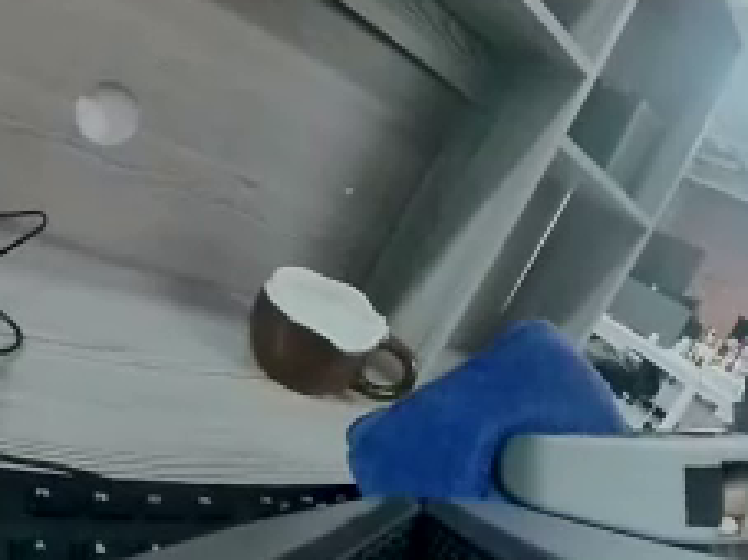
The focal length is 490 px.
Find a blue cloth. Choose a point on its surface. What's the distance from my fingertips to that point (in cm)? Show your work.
Where the fingertips would meet: at (447, 486), depth ≈ 11.0 cm
Blue cloth: at (433, 446), depth ≈ 17.8 cm
Forward = object depth − fingertip depth = 17.8 − 11.0 = 6.8 cm
Right of the fingertips ≈ -0.1 cm
Down from the fingertips ≈ 1.7 cm
Total distance = √(forward² + right² + down²) = √(6.8² + (-0.1)² + 1.7²) = 7.0 cm
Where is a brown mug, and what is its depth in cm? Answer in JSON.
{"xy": [317, 327], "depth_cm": 33.9}
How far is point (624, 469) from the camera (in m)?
0.148
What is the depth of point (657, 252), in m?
2.777
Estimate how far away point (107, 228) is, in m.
0.371
